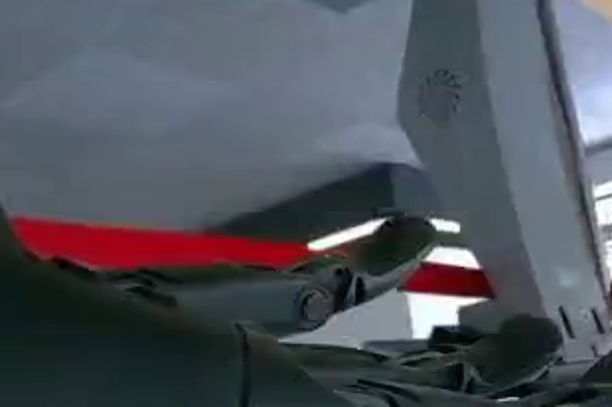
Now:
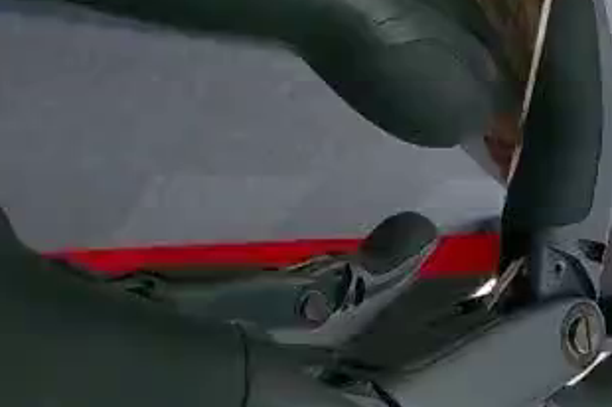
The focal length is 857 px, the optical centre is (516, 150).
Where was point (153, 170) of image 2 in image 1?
[89, 43]
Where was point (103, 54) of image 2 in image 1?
out of view
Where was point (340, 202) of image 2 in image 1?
[256, 115]
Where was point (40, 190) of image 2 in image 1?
out of view
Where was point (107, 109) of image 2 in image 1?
out of view
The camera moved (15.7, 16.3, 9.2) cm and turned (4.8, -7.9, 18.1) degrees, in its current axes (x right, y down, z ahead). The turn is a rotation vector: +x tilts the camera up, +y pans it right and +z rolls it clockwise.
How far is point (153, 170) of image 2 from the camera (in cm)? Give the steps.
Same point in image 1: (89, 43)
Lens distortion: small
Corrected for the turn = (89, 43) rotated by (-4.8, 7.9, -18.1) degrees = (226, 230)
Parallax in x = 226 - 153 = 73 px
Pixels from centre = 226 - 516 = -290 px
Depth = (focal length * move right - pixels from centre * move ahead) / parallax = (857 * 15.7 - (-290) * 9.2) / 73 = (13454.9 - (-2668)) / 73 = 16122.9 / 73 = 220.9 cm
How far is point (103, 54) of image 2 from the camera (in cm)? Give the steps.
Same point in image 1: out of view, so can't triangulate
Depth by eye ~ 178.1 cm
